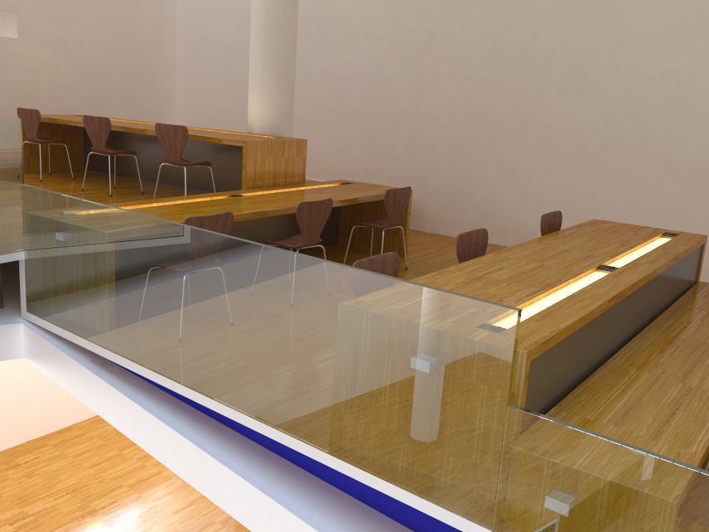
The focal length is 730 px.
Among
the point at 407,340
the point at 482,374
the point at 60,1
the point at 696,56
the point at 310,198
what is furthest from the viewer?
the point at 60,1

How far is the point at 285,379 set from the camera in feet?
9.89

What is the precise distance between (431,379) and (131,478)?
6549 mm

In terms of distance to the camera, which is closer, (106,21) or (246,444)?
(246,444)

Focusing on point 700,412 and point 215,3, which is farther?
point 215,3

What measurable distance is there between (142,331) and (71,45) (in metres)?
5.90

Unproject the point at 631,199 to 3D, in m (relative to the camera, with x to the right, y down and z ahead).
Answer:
(2.46, -0.59, 6.62)

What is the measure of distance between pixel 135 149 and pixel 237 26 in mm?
2315

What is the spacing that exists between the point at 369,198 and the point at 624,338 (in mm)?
2720

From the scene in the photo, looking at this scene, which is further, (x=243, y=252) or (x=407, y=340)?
(x=243, y=252)

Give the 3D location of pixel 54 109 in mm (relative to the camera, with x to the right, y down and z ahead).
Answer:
(-3428, -1783, 8284)

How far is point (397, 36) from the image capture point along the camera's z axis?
7683 mm

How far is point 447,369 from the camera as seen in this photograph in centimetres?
250

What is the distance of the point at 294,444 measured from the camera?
3031 millimetres

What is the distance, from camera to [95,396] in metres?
3.91

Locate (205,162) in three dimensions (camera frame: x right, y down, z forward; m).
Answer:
(-1.23, -0.85, 6.04)

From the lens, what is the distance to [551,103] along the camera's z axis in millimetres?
6888

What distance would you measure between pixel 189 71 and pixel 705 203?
6.35 m

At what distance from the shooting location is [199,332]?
334cm

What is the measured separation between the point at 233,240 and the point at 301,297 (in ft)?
1.42

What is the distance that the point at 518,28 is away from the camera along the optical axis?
696 centimetres

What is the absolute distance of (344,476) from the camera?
3.21 meters

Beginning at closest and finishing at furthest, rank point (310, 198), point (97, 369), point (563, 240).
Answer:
point (97, 369) < point (563, 240) < point (310, 198)
